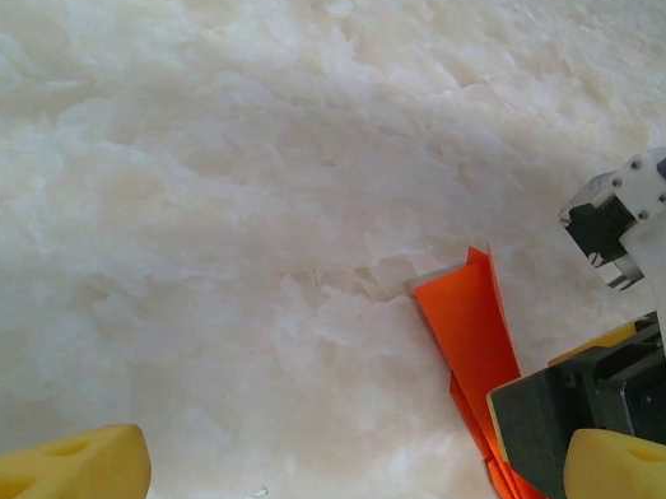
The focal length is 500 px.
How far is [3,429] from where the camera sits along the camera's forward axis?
0.183m

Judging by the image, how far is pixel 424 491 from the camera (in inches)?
9.29

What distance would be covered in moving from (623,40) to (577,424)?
50.9cm

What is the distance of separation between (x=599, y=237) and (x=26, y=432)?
0.733 ft

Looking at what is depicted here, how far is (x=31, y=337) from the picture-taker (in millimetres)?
199

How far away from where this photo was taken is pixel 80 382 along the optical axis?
19.9 centimetres

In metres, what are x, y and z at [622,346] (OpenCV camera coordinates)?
(0.107, 0.036, 0.179)

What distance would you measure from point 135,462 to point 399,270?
209mm

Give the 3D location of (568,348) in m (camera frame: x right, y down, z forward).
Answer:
(0.152, 0.064, 0.314)

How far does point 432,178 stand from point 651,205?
0.547ft

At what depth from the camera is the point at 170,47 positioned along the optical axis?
0.284 meters

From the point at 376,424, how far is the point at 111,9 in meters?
0.260

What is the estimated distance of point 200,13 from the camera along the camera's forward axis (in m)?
0.303

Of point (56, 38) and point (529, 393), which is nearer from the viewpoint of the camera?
point (529, 393)

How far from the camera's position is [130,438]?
0.089 m

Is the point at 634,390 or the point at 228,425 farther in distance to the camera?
the point at 228,425

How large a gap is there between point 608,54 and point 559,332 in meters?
0.344

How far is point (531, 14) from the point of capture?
0.470m

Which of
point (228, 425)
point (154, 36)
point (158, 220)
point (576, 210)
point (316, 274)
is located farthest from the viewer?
point (154, 36)

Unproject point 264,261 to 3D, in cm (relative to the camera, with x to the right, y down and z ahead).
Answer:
(-3.4, 0.6, 25.3)

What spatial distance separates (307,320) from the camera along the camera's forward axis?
0.817ft

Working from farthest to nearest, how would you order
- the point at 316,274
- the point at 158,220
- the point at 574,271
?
1. the point at 574,271
2. the point at 316,274
3. the point at 158,220
